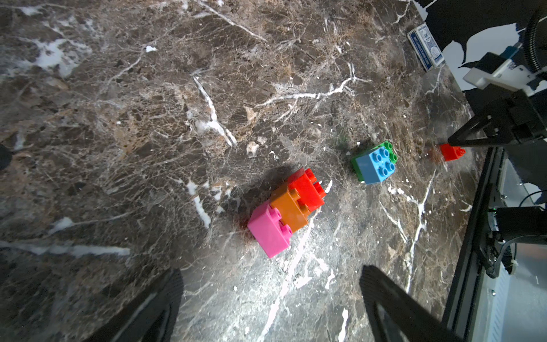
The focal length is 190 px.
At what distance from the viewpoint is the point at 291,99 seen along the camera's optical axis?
232 mm

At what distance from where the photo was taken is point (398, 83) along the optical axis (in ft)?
1.187

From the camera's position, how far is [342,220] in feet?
0.745

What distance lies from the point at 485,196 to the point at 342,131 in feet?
1.352

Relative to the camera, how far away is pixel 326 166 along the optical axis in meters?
0.234

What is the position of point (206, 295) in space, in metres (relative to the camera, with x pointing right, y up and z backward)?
(-0.048, -0.094, -0.148)

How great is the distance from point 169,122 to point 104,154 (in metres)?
0.051

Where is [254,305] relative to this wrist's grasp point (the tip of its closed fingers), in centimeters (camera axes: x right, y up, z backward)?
(-1.2, -6.0, -6.7)

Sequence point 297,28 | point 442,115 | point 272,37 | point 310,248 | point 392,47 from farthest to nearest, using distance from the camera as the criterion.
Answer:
point 442,115 > point 392,47 > point 297,28 > point 272,37 > point 310,248

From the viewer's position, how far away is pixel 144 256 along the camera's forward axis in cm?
13.7

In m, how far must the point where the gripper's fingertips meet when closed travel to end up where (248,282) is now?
0.083

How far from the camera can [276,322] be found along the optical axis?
0.167 meters

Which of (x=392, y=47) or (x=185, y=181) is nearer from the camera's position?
(x=185, y=181)

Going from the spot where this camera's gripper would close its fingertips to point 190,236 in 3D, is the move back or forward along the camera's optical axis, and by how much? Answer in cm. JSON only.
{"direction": "forward", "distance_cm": 5.7}

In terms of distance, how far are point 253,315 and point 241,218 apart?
2.95 inches

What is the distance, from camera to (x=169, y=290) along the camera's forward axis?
0.085 metres

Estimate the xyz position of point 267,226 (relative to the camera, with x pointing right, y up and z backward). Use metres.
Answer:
(-0.001, -0.044, -0.149)

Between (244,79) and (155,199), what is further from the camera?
(244,79)

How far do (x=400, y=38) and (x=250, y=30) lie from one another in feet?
1.229

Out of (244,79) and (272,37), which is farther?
(272,37)

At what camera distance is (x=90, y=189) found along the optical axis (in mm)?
131

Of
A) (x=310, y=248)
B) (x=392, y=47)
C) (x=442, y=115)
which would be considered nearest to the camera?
(x=310, y=248)

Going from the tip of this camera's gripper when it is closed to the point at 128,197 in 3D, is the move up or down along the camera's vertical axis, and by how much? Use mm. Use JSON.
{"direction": "up", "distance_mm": 29}

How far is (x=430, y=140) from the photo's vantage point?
37.0cm

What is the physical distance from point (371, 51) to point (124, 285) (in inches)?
17.43

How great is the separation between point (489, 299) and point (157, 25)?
613 millimetres

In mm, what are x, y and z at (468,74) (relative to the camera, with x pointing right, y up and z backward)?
(359, 153, -344)
